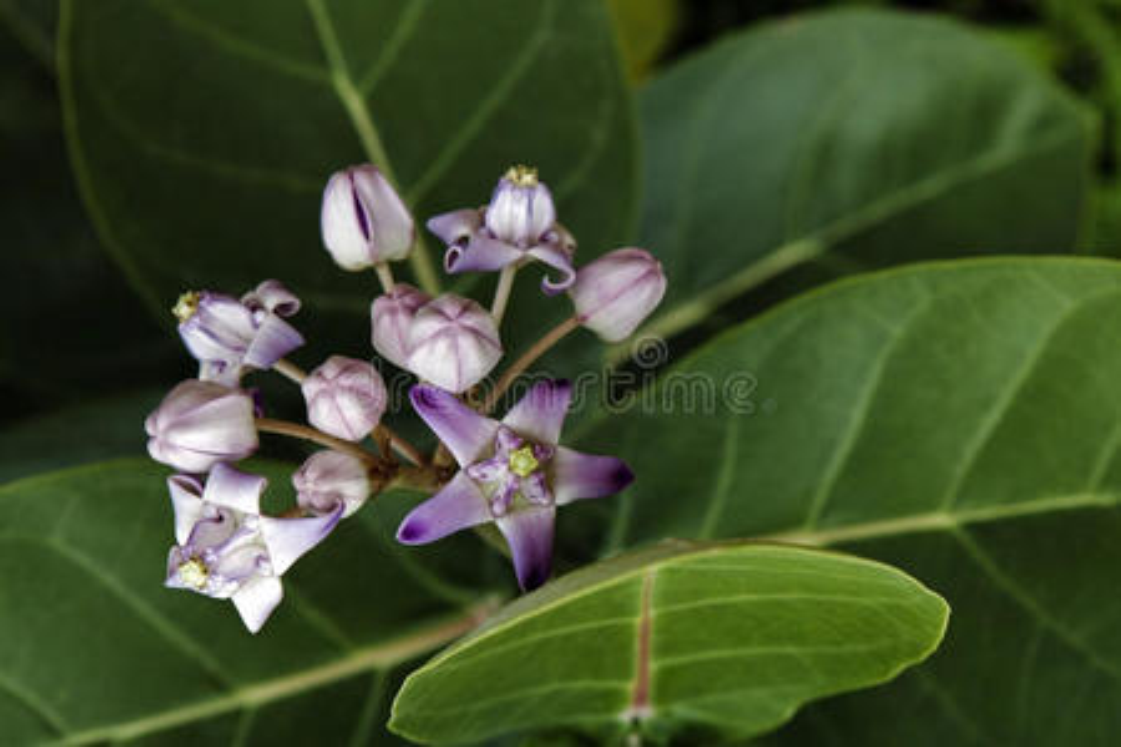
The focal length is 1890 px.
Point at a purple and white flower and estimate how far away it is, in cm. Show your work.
Pixel: (509, 474)
Edges: (417, 506), (631, 476)
Span in pixels = √((631 - 417)² + (506 - 476)²) = 216 px
Actual span ≈ 3.6 cm
Depth = focal length × actual span / span in pixels = 1890 × 3.6 / 216 = 31.5 cm
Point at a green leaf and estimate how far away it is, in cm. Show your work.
Pixel: (850, 155)
Edges: (646, 185), (1084, 125)
Span in pixels = √((1084 - 646)² + (185 - 125)²) = 442 px
Actual span ≈ 10.6 cm
Depth = focal length × actual span / span in pixels = 1890 × 10.6 / 442 = 45.3 cm
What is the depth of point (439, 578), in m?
0.370
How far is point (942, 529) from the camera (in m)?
0.357
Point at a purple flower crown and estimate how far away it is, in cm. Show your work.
Pixel: (359, 399)
Edges: (175, 514), (648, 255)
Span in pixels = √((648 - 175)² + (514 - 255)²) = 539 px
Actual span ≈ 9.2 cm
Depth = focal length × actual span / span in pixels = 1890 × 9.2 / 539 = 32.3 cm
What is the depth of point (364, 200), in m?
0.340
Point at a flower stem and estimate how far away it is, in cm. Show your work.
Pixel: (317, 439)
Edges: (257, 419), (382, 459)
Span in pixels = √((382 - 257)² + (459 - 419)²) = 131 px
Actual span ≈ 2.2 cm
Depth = focal length × actual span / span in pixels = 1890 × 2.2 / 131 = 31.7 cm
